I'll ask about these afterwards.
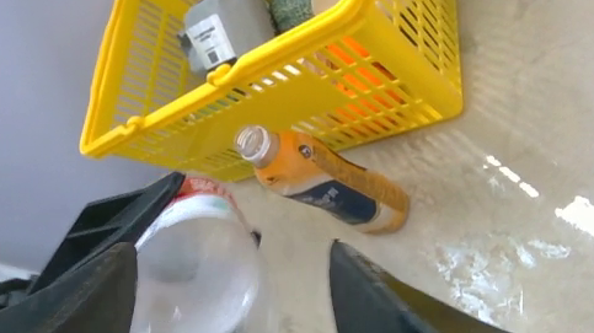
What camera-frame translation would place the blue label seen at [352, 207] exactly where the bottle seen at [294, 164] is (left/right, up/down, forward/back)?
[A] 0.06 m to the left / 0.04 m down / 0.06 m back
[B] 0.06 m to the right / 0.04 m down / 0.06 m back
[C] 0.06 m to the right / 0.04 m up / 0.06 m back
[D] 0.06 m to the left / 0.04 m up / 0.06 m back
D
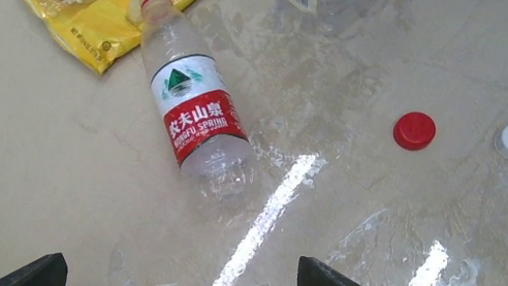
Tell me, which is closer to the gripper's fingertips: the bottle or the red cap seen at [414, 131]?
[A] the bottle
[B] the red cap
A
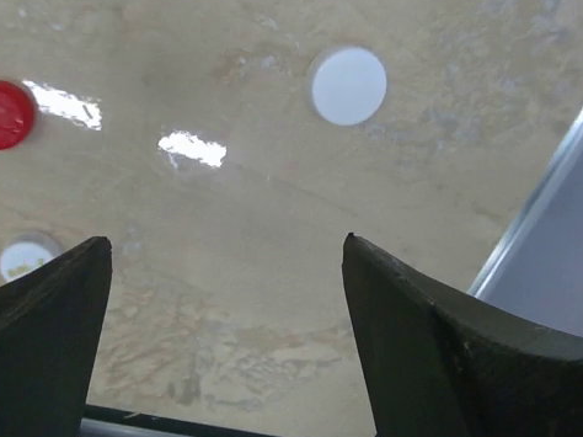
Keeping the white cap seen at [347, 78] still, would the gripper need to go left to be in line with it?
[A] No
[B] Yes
A
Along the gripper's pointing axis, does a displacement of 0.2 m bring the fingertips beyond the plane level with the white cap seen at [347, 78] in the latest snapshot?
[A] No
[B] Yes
B
